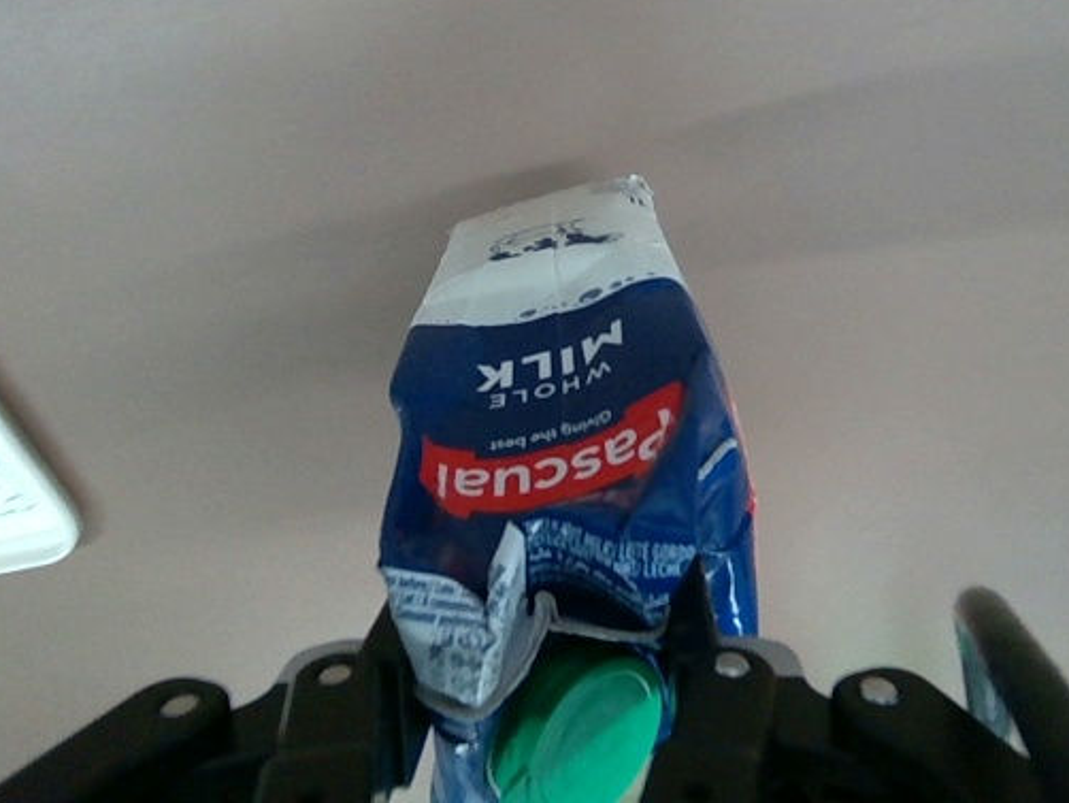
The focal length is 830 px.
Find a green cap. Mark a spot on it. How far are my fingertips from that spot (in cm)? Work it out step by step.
Where the fingertips would meet: at (553, 595), depth ≈ 16.4 cm
Green cap: at (571, 742), depth ≈ 12.1 cm
Ahead = object depth - fingertip depth = 12.1 - 16.4 = -4.3 cm
Right of the fingertips ≈ 0.5 cm
Down from the fingertips ≈ 0.6 cm
Total distance = sqrt(ahead^2 + right^2 + down^2) = sqrt((-4.3)^2 + 0.5^2 + 0.6^2) = 4.4 cm
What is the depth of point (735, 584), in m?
0.14
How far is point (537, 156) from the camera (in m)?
0.40
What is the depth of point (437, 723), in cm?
11.9
